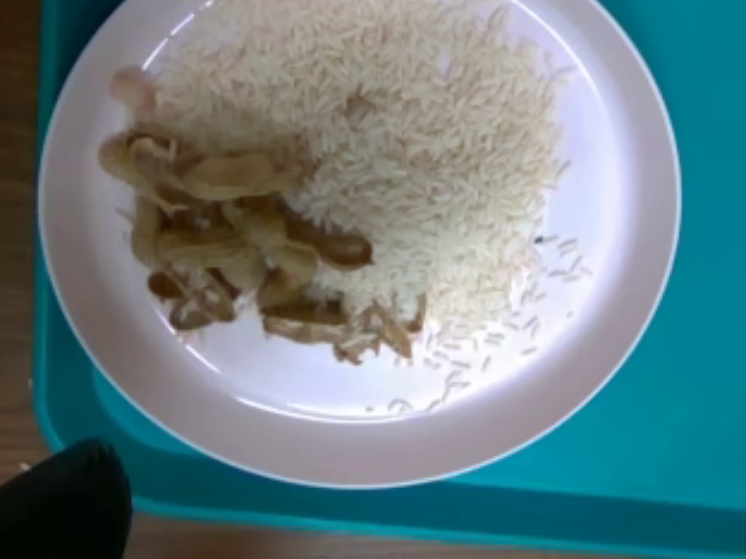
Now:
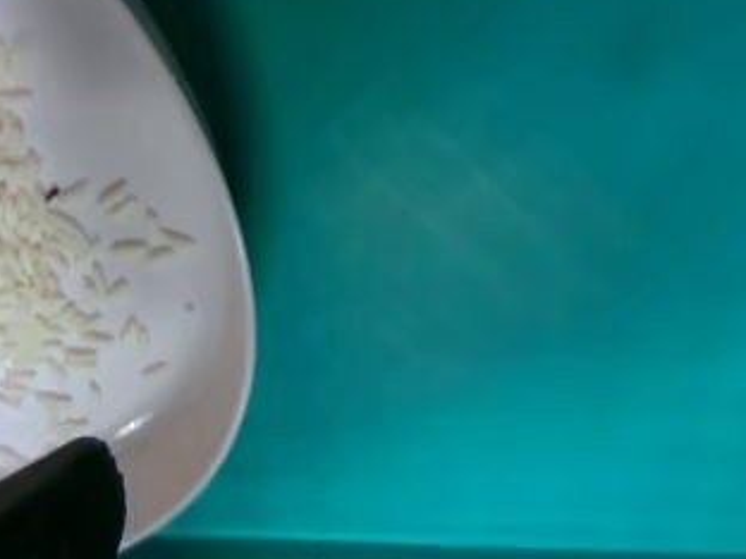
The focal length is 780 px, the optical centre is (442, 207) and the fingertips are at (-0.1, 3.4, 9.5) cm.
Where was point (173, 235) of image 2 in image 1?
[584, 270]
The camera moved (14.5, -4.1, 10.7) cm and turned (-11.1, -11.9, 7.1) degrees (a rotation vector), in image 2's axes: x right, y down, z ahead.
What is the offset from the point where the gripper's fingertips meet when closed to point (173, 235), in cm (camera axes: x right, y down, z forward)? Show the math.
Same point in image 1: (584, 270)
Lens distortion: small
With the camera's turn undone = (584, 270) rotated by (11.1, 11.9, -7.1) degrees = (760, 87)
Shift in x = 760 - 173 = 587 px
Pixels from centre = 760 - 442 = 318 px
Depth = (focal length × move right - pixels from centre × move ahead) / shift = (780 × 14.5 - 318 × 10.7) / 587 = (11310 - 3402.6) / 587 = 7907.4 / 587 = 13.5 cm
Right of the camera = (x - centre x) × depth / focal length = (173 - 442) × 13.5 / 780 = -4.7 cm
Down from the camera = (y - centre y) × depth / focal length = (235 - 207) × 13.5 / 780 = 0.5 cm
Offset = (right, down, depth) - fingertips = (-4.7, 0.5, 13.5) - (-0.1, 3.4, 9.5) = (-4.6, -2.9, 4.0) cm
Between the fingers? no
